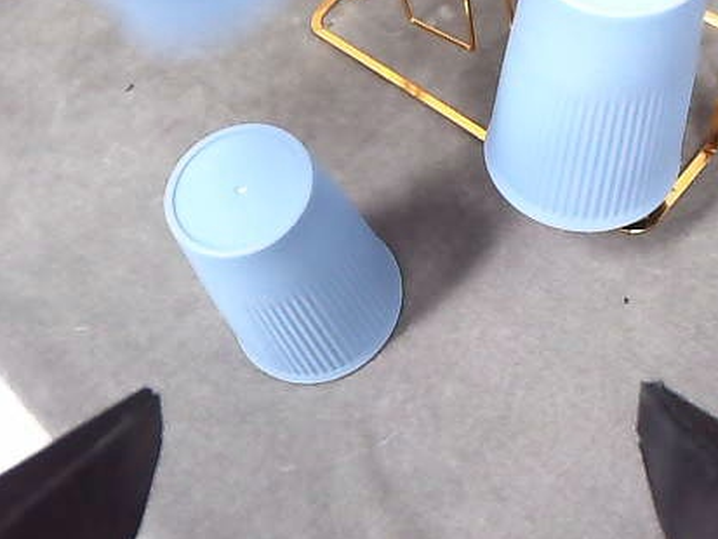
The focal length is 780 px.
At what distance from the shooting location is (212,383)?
1.221ft

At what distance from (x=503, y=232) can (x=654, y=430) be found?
0.26 metres

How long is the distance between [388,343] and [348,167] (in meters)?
0.10

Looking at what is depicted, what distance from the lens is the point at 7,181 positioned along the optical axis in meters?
0.45

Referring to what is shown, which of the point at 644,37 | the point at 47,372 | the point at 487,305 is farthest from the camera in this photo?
the point at 47,372

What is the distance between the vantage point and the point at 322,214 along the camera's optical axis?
0.939 ft

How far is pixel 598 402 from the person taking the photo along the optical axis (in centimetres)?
33.0

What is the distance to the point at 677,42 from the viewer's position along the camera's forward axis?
238 millimetres

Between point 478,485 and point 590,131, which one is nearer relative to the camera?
point 590,131

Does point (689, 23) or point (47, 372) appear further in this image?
point (47, 372)

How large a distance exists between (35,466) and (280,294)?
0.653 ft

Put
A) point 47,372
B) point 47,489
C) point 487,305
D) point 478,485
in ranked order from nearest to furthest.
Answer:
point 47,489 < point 478,485 < point 487,305 < point 47,372

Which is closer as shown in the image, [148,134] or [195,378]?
[195,378]

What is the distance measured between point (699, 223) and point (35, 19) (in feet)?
1.36

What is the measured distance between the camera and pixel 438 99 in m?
0.41

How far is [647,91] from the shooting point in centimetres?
25.1

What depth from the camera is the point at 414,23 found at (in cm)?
43.6

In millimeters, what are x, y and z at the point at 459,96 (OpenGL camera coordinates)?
(53, 92, -409)

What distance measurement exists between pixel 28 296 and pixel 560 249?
0.27m

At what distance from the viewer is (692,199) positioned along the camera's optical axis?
0.36 meters

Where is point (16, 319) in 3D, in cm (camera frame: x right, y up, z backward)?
(-17.3, -2.5, -41.0)

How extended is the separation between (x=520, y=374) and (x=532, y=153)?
4.12 inches

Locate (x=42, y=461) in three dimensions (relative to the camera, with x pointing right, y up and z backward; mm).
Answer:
(-39, -23, -101)
